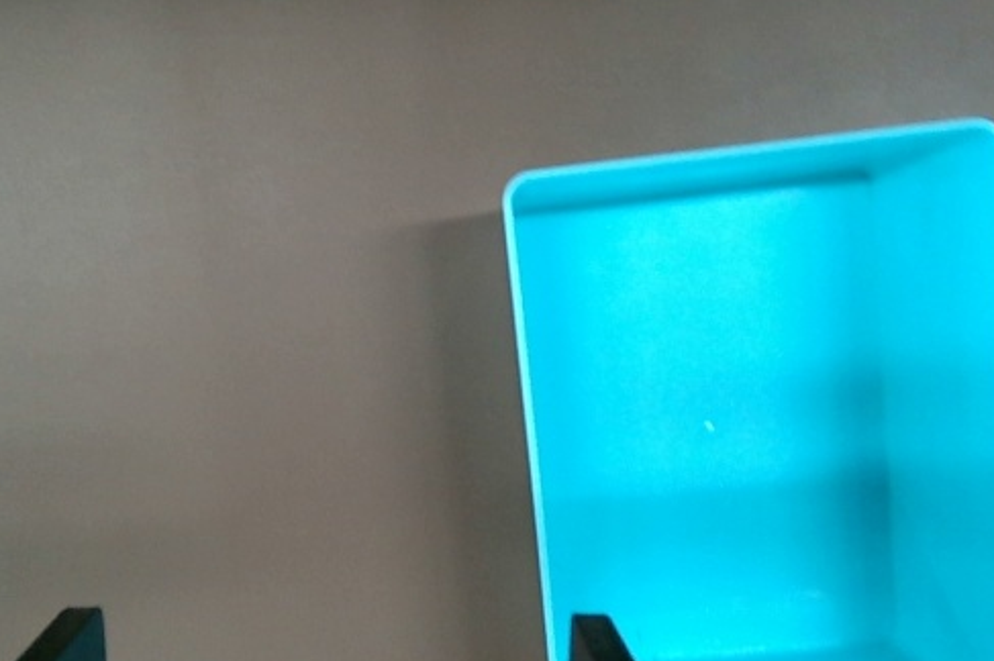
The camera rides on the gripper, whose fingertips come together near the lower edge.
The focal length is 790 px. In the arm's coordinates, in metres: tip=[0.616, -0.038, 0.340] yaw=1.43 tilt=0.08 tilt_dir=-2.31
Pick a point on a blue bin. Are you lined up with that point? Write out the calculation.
Blue bin: at (770, 329)
Where the gripper would land: (409, 398)
Error right in the image ~ 0.222 m
Error up in the image ~ 0.040 m
Image right, in the arm's axes = (cos(yaw), sin(yaw)) = (cos(1.43), sin(1.43)) = (0.140, 0.990)
Image up, in the arm's axes = (-sin(yaw), cos(yaw)) = (-0.990, 0.140)
Move = error right * image right + error up * image up = 0.222 * (0.140, 0.990) + 0.040 * (-0.990, 0.140) = (-0.009, 0.225) m
New position = tip + move = (0.616, -0.038) + (-0.009, 0.225) = (0.607, 0.187) m
Length of the move = sqrt((-0.009)**2 + 0.225**2) = 0.225 m
Lined up (within 0.02 m)? 0.225 >= 0.02, so no
